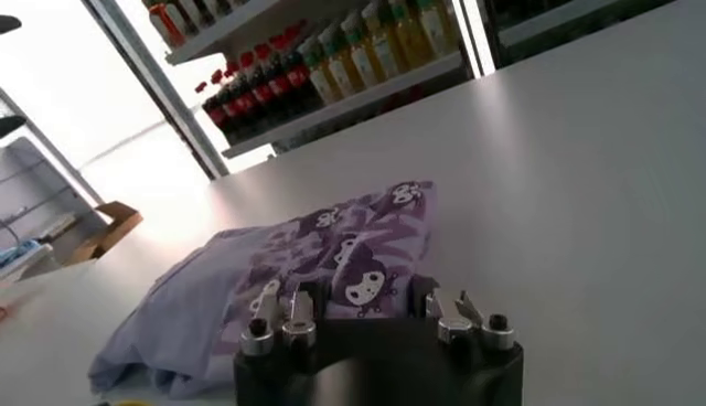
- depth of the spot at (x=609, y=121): 27.8 centimeters.
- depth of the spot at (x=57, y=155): 243.4 centimeters.
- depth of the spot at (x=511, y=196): 25.6 centimeters.
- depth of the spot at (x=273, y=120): 122.6 centimeters.
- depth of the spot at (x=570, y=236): 20.2 centimeters.
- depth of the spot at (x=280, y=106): 119.8 centimeters.
